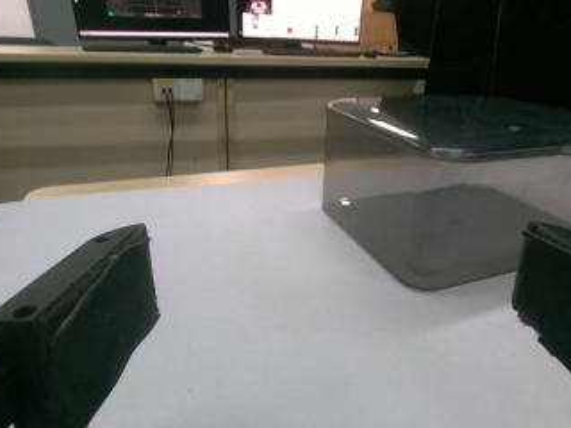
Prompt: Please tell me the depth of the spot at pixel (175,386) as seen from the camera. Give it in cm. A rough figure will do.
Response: 20

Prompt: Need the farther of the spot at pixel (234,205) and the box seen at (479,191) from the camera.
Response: spot at pixel (234,205)

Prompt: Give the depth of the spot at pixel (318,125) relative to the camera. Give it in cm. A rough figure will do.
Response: 169

